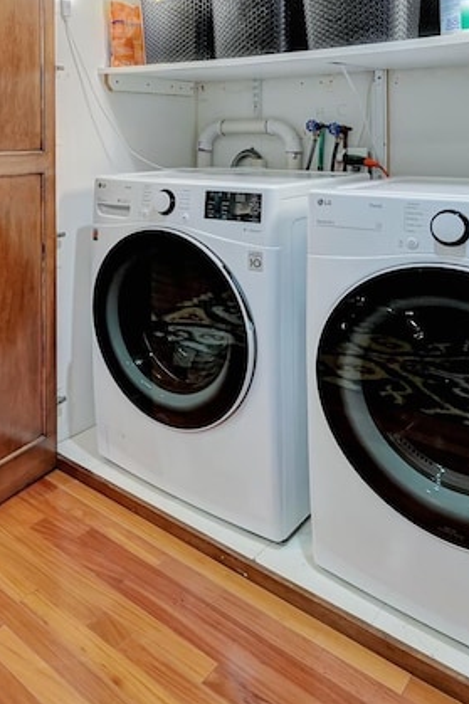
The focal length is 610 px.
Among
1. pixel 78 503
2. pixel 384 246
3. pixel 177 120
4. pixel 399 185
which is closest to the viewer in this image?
pixel 384 246

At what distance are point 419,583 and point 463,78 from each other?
1447 millimetres

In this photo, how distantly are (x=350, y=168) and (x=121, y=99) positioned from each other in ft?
2.93

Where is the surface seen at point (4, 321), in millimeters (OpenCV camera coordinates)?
(-723, -100, 1862)

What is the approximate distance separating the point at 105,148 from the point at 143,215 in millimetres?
531

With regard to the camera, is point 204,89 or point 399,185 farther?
point 204,89

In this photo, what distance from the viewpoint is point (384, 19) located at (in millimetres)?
1525

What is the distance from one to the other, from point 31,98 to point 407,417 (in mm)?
1367

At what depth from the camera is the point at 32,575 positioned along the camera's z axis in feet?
5.83

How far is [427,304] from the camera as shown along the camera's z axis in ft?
4.78

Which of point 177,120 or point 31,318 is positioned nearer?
point 31,318

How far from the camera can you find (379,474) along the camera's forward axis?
1626 mm

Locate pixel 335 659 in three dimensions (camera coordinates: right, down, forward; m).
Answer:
(0.19, 0.63, 1.67)

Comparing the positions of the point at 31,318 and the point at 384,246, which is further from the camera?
the point at 31,318

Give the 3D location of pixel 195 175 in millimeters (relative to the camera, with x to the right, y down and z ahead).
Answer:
(-129, -616, 2034)

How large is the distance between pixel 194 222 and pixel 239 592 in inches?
37.6

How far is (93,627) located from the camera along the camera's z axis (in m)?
1.65

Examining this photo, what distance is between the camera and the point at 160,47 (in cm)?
197

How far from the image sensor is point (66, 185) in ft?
6.63

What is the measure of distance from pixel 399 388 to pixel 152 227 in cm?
78

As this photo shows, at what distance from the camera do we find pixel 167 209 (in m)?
1.75

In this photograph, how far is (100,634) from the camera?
164cm

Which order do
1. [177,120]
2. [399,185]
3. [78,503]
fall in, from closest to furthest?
[399,185], [78,503], [177,120]
